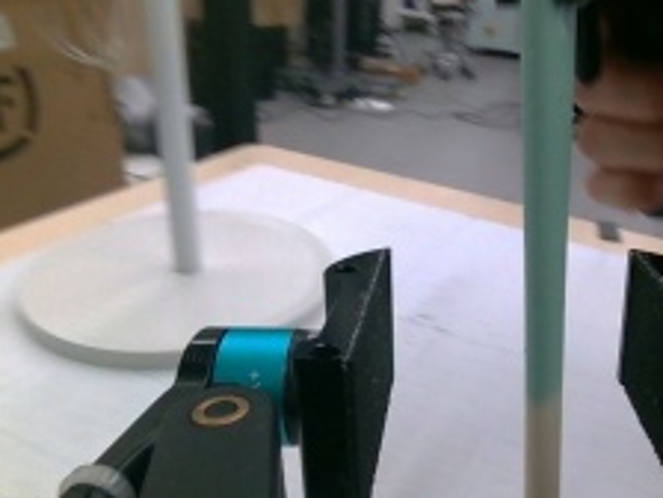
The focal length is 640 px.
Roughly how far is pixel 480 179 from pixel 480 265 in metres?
2.112

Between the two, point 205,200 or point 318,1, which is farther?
point 318,1

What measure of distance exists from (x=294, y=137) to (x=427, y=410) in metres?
2.708

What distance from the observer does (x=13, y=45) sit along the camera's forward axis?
1.697 meters

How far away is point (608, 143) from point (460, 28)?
4804 mm

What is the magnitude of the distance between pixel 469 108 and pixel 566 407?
11.144 ft

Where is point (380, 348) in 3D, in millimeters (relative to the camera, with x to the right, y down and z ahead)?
(7, 15, 94)

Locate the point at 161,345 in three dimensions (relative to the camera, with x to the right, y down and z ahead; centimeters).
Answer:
(-9.6, 5.7, 39.5)

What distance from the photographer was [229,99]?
1504 millimetres

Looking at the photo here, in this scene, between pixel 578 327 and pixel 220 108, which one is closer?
pixel 578 327

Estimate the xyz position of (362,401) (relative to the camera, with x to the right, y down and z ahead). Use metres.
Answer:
(0.004, 0.019, 0.082)

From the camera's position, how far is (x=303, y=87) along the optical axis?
3485 millimetres

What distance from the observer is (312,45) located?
140.83 inches

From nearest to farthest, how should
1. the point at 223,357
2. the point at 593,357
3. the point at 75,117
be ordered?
the point at 223,357 → the point at 593,357 → the point at 75,117

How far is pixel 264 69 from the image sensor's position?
340.0 centimetres

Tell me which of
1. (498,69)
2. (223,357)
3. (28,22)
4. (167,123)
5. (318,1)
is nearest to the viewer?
(223,357)

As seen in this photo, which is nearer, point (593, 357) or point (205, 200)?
point (593, 357)

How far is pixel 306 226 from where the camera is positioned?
22.54 inches

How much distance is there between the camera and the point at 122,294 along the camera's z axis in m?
0.447

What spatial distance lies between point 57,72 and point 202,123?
0.774 meters

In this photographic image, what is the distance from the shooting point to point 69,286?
0.457 meters

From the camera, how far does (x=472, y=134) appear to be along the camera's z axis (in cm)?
310.3

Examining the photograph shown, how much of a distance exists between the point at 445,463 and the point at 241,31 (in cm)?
129.8
